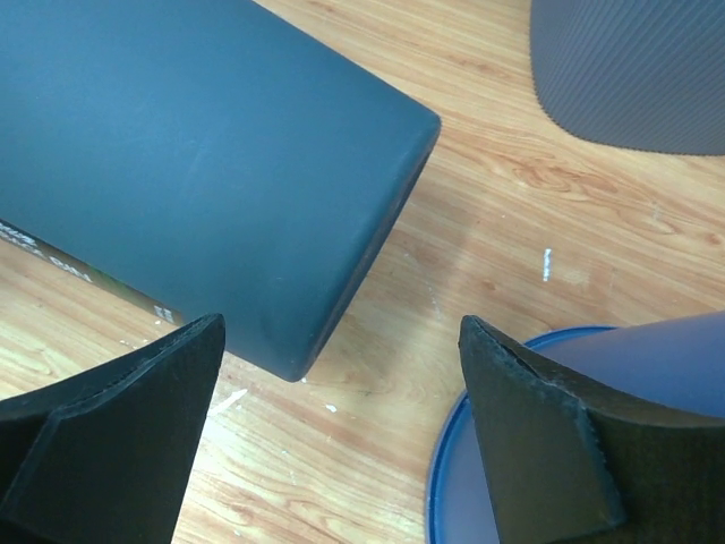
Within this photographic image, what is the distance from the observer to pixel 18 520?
2.52 inches

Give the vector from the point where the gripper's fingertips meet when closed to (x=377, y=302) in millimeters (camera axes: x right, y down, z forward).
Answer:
(20, 4, 164)

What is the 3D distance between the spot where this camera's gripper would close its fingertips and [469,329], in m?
0.042

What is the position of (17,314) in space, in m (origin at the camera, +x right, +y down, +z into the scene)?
(-0.237, 0.031, 0.301)

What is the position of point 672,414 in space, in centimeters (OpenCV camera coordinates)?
(5.0, 2.3, 6.9)

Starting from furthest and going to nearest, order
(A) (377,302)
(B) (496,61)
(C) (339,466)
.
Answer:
(B) (496,61) > (A) (377,302) > (C) (339,466)

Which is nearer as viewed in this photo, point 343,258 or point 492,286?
point 343,258

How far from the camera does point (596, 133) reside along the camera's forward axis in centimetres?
34.4

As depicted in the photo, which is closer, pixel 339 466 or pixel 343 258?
pixel 343 258

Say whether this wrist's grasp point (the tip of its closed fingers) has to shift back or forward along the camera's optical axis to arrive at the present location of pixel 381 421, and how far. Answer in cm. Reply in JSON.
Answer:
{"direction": "forward", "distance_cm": 14.0}

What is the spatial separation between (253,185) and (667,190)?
0.342 m

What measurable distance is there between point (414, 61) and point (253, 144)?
0.883ft

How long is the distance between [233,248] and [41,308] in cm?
23.0

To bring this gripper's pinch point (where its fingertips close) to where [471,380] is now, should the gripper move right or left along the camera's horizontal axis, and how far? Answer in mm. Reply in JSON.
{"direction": "right", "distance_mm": 41}

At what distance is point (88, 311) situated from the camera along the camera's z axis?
11.95 inches

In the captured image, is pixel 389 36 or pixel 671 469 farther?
pixel 389 36

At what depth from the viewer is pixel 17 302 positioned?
304mm

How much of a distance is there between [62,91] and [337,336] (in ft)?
0.679

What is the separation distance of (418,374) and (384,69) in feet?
0.825

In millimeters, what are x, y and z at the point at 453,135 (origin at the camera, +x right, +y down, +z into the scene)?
(76, -108, 354)

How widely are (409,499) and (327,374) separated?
9.3 cm

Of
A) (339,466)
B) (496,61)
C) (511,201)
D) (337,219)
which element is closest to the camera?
(337,219)

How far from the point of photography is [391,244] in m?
0.325

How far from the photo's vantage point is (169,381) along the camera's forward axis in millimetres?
108

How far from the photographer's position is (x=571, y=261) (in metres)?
0.326

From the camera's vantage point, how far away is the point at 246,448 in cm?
28.1

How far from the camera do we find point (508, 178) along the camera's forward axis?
345mm
